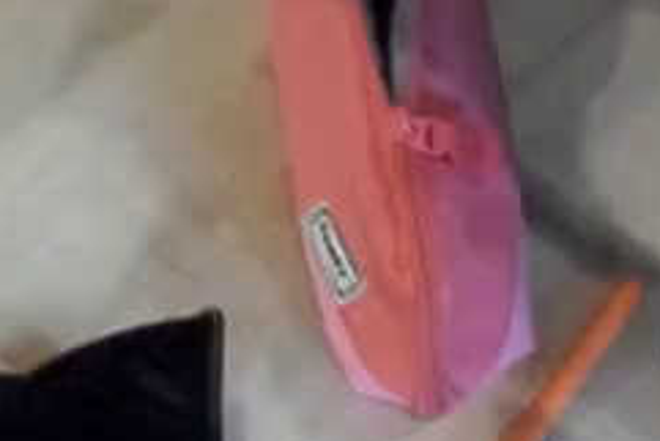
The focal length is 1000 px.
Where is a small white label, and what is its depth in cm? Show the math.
Position in the image: (330, 250)
Edge pixels: (310, 209), (354, 298)
Size in pixels = √((354 − 310)² + (298 − 209)²) = 99 px
Physical size ≈ 3.8 cm
Depth = focal length × physical size ÷ size in pixels = 1000 × 3.8 ÷ 99 = 38.4 cm
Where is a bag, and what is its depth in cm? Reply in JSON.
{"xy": [403, 157], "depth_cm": 33.2}
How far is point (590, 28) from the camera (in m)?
0.446
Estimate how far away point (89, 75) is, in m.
0.444
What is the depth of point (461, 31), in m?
0.363
